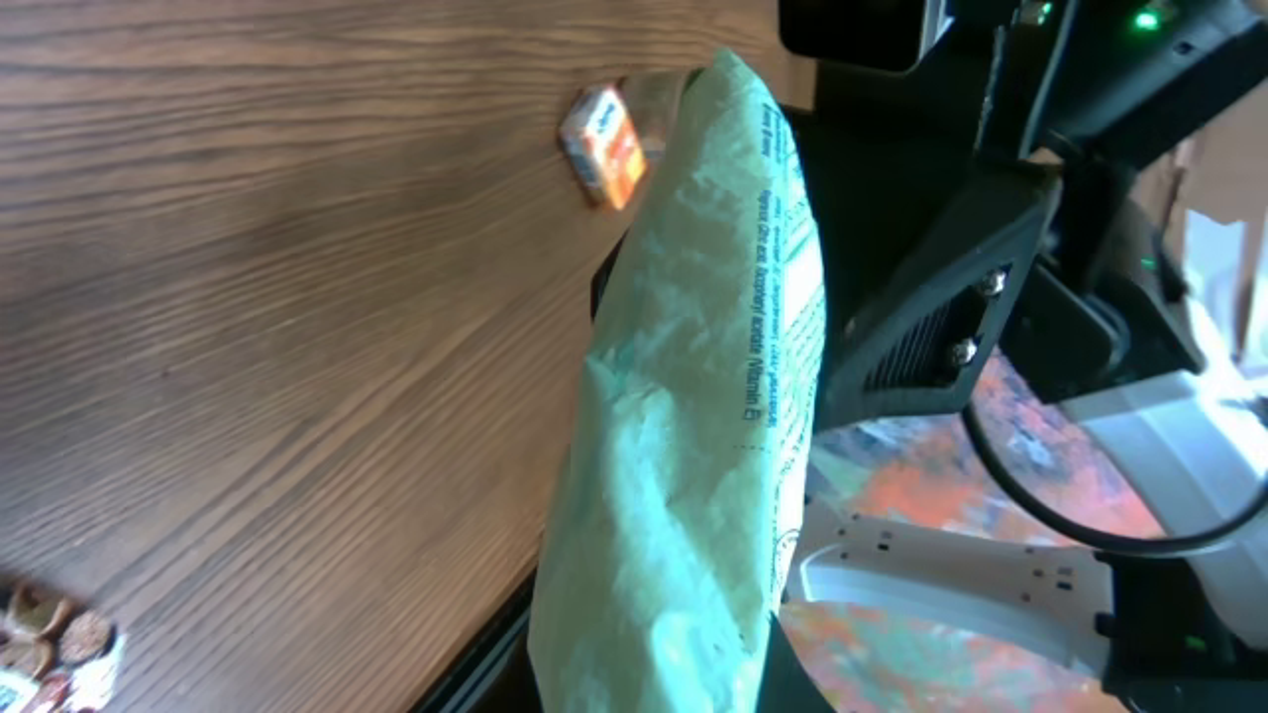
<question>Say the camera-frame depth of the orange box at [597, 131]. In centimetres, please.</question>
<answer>43.9 centimetres</answer>
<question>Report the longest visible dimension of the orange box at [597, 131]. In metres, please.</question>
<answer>0.080 metres</answer>
